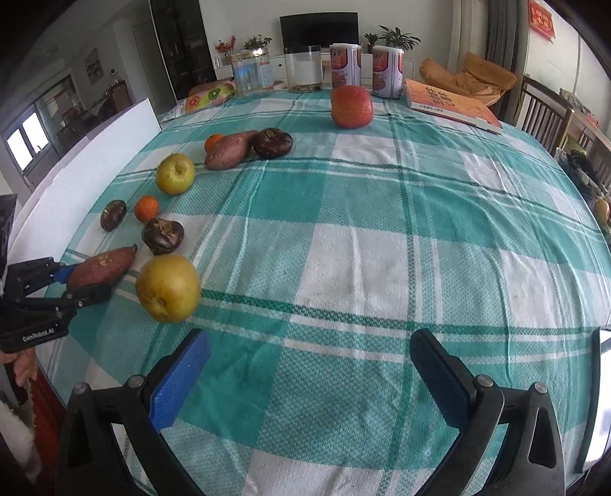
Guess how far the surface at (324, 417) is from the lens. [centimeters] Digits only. 11.3
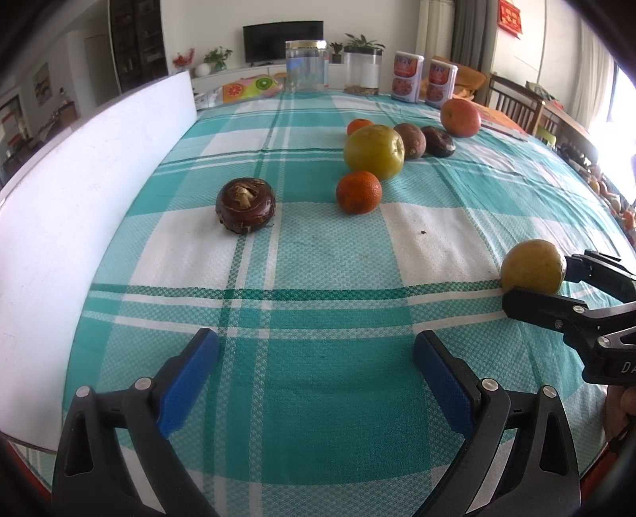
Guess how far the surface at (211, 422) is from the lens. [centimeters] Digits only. 8.6
